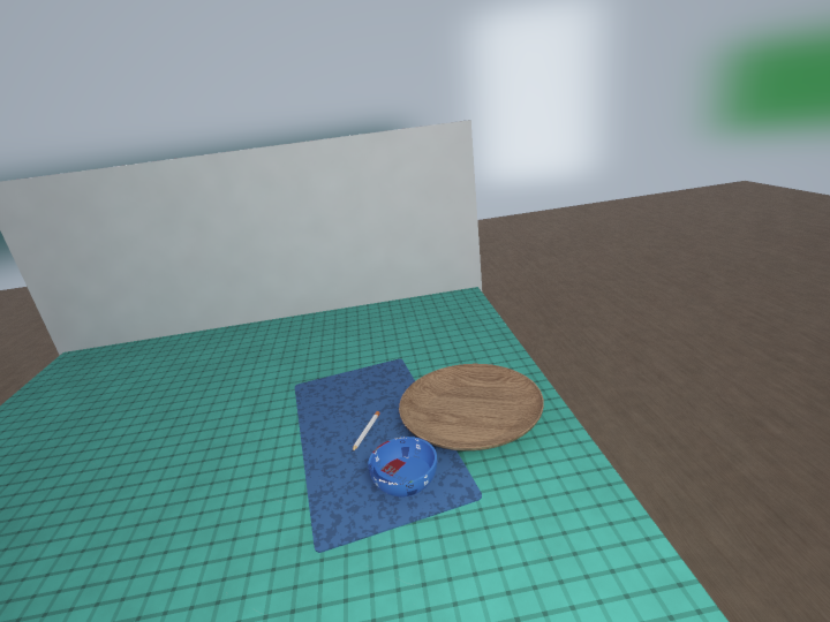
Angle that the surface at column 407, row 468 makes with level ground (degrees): 0
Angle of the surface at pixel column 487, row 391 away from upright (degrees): 88
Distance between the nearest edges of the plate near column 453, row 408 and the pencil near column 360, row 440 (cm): 4.2
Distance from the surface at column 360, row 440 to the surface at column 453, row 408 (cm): 17.0
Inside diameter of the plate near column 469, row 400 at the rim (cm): 23.6
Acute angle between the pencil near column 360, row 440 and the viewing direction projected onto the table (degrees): 22
